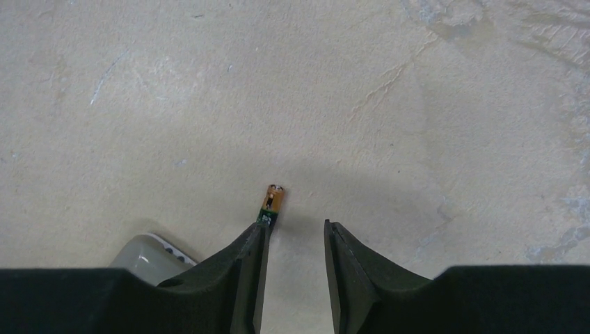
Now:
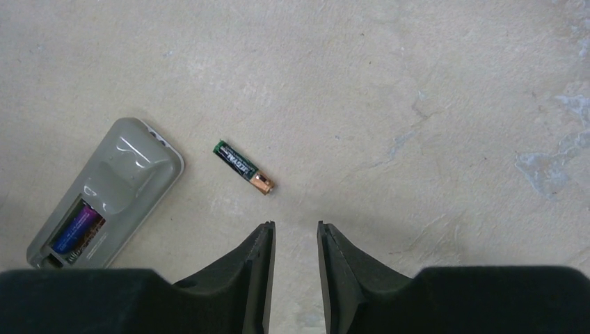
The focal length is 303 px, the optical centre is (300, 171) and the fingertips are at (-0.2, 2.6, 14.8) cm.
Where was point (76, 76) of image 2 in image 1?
[67, 186]
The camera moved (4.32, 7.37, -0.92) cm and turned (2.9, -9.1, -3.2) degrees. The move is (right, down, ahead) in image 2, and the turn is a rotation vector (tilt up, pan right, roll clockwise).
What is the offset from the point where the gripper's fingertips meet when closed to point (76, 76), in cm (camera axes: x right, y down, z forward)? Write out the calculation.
In image 1: (67, 186)
Lens distortion: small
With the camera's turn undone = (67, 186) rotated by (-2.9, 9.1, 3.2) degrees = (134, 189)
Disparity in y = 189 − 76 = 113 px
Pixels from centre = 189 − 171 = 18 px
Depth = (focal length × move down − pixels from centre × move ahead) / disparity = (303 × 7.37 − 18 × (-0.92)) / 113 = (2233.11 − (-16.56)) / 113 = 2249.67 / 113 = 19.9 cm
Right of the camera ≈ -14.9 cm
Down from the camera ≈ -6.3 cm
From the fingertips = (right, down, depth) − fingertips = (-14.9, -6.3, 19.9) − (-0.2, 2.6, 14.8) = (-14.7, -8.9, 5.1) cm
Would the fingertips close on that exact spot? no
